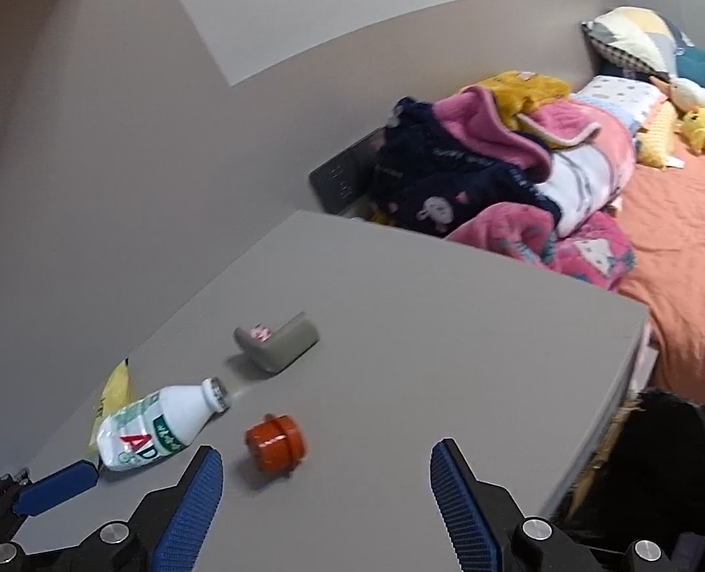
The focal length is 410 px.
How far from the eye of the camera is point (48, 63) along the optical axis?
0.33 m

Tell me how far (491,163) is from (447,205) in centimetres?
8.5

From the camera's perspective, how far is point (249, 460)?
0.967 feet

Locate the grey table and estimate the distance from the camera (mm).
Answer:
(425, 328), 337 mm

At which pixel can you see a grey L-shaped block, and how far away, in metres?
[276,344], 0.346 metres

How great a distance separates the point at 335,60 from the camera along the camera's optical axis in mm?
591

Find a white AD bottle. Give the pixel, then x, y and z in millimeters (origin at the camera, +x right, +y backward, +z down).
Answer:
(157, 426), at (-173, -315, 121)

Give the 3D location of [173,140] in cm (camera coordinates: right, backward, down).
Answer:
(-22.7, -47.1, -19.8)

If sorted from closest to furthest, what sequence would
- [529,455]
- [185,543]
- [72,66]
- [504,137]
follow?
[185,543] → [529,455] → [72,66] → [504,137]

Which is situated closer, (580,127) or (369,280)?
(369,280)

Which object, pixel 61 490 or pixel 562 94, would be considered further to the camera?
pixel 562 94

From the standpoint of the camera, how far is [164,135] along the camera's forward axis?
0.46 meters

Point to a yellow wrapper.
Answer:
(114, 393)

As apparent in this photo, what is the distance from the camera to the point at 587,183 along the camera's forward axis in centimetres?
62.2

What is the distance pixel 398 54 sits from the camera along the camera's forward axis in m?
0.66

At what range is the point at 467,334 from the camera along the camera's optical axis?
0.32 metres

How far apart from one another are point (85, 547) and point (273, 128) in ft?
1.91

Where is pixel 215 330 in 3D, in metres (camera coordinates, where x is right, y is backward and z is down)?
(-0.161, -0.457, 0.050)

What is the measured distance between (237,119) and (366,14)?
1.038 feet

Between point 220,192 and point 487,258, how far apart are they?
0.36 meters

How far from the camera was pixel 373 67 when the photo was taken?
639 millimetres
